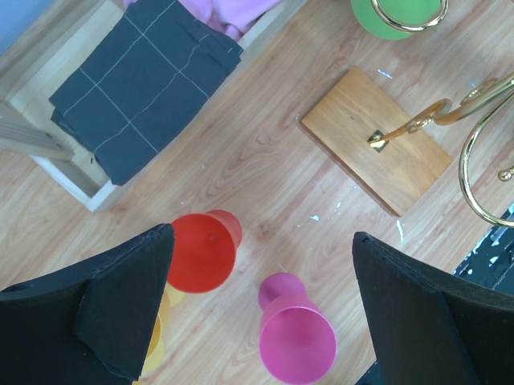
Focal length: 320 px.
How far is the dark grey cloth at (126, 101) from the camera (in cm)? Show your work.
Physical size: about 23.3 cm
Edge pixels: (86, 148), (197, 21)
Size in pixels = sqrt((197 - 86)^2 + (148 - 21)^2) = 169 px
Depth = focal length * physical size / size in pixels = 320 * 23.3 / 169 = 44.1 cm
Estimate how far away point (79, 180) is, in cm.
45.0
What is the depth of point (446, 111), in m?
0.299
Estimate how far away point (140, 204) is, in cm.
48.4
